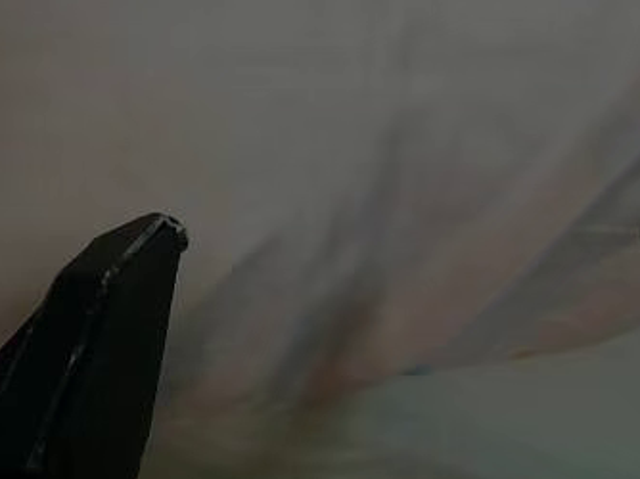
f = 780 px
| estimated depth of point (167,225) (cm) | 11.3 |
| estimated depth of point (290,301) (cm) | 23.3 |
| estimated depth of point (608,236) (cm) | 24.0 |
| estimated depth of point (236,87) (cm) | 20.5 |
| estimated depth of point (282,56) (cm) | 20.4 |
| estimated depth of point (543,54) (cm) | 20.7 |
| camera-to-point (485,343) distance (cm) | 27.3 |
